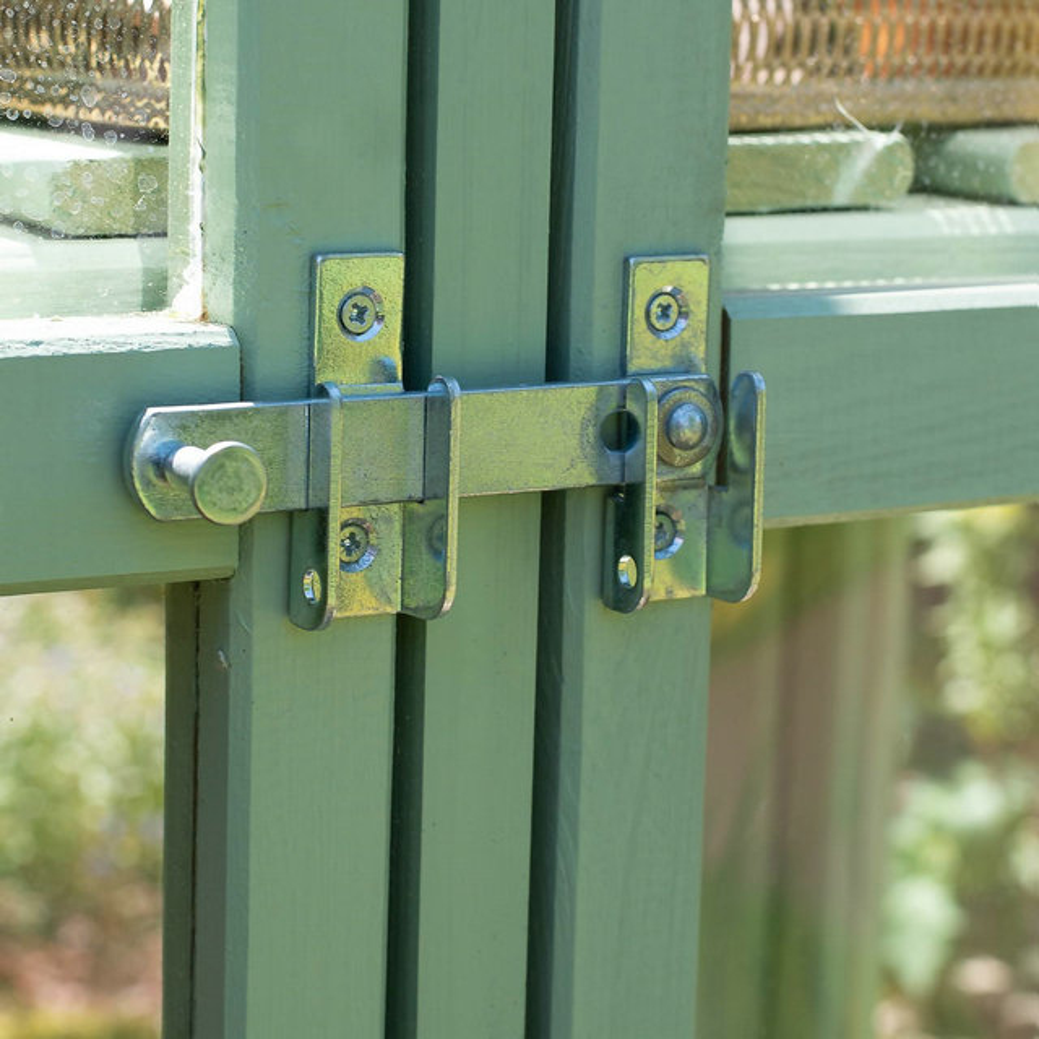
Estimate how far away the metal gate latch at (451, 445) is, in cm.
100.2
